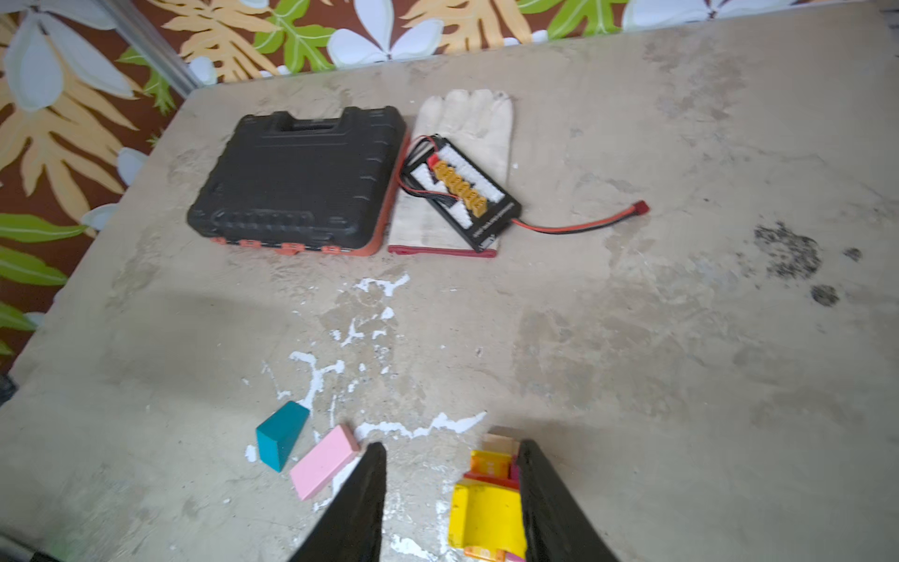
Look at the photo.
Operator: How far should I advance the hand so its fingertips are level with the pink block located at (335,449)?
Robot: approx. 13.6 centimeters
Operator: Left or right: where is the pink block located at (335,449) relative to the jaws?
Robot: left
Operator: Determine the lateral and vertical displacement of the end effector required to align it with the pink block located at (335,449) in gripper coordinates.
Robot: left: 10.3 centimeters; down: 17.8 centimeters
